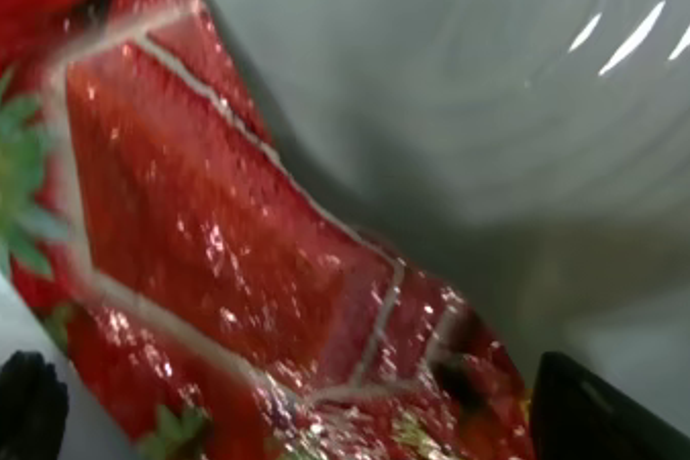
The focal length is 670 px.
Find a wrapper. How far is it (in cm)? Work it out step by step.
Position in the image: (307, 385)
Edges: (77, 369), (305, 193)
Size in the image = √((305 - 77)² + (369 - 193)²) = 288 px
True size ≈ 3.3 cm
Depth = focal length · true size / size in the image = 670 · 3.3 / 288 = 7.7 cm
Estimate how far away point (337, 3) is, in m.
0.073
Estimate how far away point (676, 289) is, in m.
0.105
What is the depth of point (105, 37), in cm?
6.8
